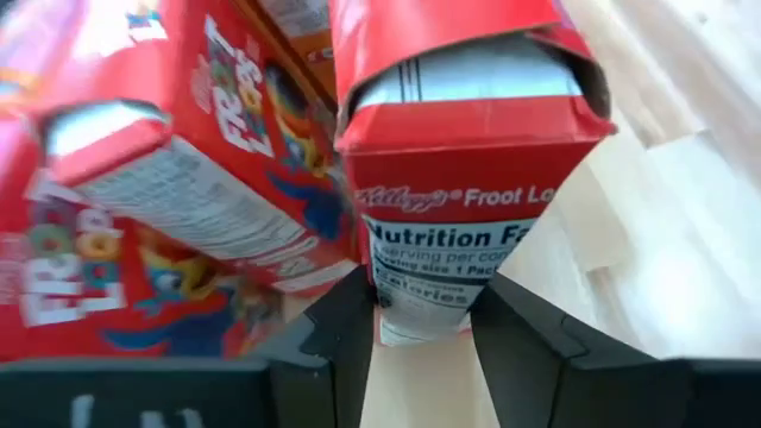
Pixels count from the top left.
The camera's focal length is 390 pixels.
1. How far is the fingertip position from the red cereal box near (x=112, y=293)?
The gap between the jaw tips and the red cereal box near (x=112, y=293) is about 0.095 meters.
